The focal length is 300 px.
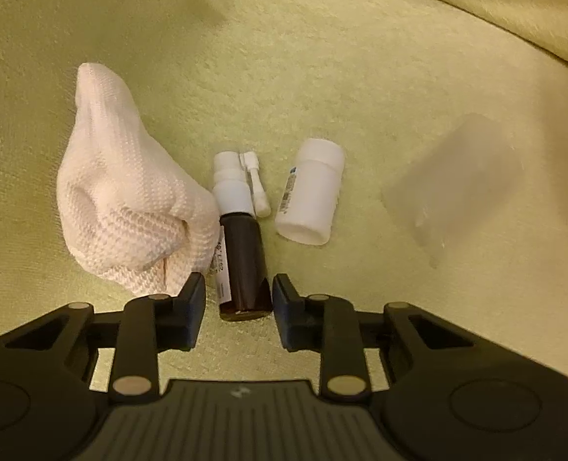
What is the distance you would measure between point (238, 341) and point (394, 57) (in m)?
0.180

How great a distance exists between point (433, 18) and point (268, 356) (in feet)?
0.776

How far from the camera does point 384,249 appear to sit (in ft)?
0.489

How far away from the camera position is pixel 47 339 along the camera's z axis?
2.67 inches

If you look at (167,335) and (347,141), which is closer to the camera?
(167,335)

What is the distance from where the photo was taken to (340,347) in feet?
0.246

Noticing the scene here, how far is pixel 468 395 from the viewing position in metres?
0.053

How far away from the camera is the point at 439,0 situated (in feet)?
0.559

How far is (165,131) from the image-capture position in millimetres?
146

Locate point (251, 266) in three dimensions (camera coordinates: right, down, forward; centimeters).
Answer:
(-1.4, 1.5, 13.1)

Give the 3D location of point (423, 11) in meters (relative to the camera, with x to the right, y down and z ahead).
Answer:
(0.106, -0.151, 0.166)

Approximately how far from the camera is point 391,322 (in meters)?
0.087

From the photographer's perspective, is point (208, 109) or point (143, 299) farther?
point (208, 109)

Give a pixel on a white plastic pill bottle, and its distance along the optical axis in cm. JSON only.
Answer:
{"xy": [310, 197], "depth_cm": 13.4}

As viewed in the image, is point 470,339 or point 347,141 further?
point 347,141

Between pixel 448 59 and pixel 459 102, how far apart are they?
0.110ft

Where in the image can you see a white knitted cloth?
(132, 200)

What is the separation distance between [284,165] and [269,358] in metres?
0.093

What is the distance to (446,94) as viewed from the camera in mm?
158
